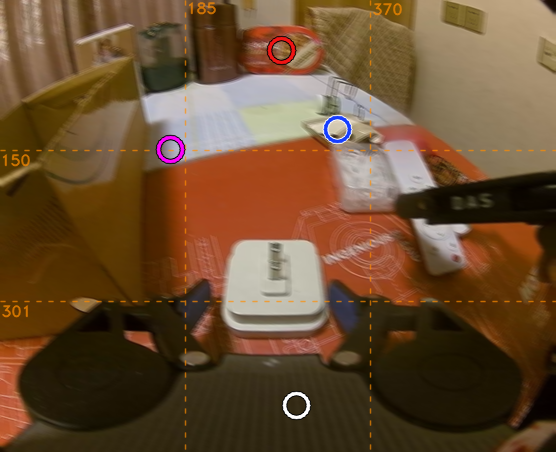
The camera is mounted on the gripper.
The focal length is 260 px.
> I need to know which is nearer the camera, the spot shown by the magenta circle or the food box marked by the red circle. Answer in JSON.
{"result": "spot shown by the magenta circle"}
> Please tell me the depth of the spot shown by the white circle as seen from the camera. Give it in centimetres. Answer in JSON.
{"result_cm": 4.5}
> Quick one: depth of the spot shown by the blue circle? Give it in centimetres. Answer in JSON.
{"result_cm": 34.6}
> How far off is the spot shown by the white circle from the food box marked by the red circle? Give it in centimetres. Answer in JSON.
{"result_cm": 66.6}
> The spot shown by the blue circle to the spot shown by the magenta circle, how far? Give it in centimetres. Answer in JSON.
{"result_cm": 23.4}
